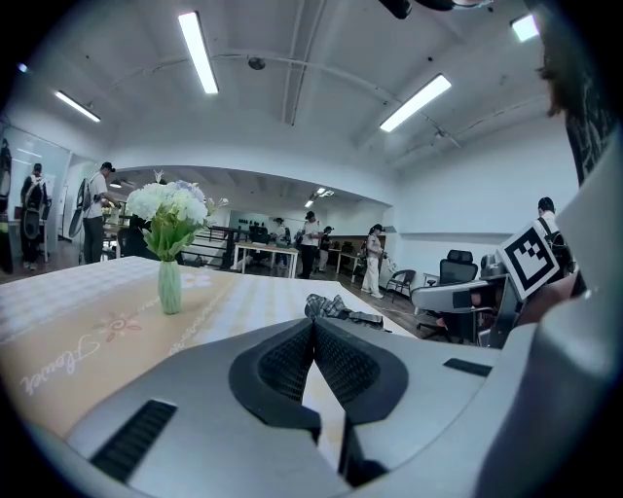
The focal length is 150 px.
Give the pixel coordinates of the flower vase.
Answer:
(168, 277)

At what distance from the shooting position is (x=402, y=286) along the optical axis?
3.085 m

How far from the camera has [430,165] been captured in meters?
2.488

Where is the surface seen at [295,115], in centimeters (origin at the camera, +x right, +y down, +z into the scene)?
(-34.3, -275.5, 241.1)

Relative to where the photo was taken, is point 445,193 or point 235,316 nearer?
point 235,316

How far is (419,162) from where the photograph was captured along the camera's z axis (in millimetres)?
2788

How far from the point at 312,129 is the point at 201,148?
8.074 ft

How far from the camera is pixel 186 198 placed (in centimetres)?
21.5

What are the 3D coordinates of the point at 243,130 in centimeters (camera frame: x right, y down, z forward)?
(-145.6, -252.1, 248.1)

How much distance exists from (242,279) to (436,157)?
4059mm

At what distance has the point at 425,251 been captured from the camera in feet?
8.933

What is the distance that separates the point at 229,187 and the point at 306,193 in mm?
3021

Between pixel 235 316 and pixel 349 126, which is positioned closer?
pixel 235 316

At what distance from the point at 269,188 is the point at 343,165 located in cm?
329.1

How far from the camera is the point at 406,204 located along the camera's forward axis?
3.212m

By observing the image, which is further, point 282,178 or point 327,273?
point 327,273

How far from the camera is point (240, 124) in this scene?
243.5 centimetres

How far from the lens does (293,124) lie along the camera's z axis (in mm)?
2670
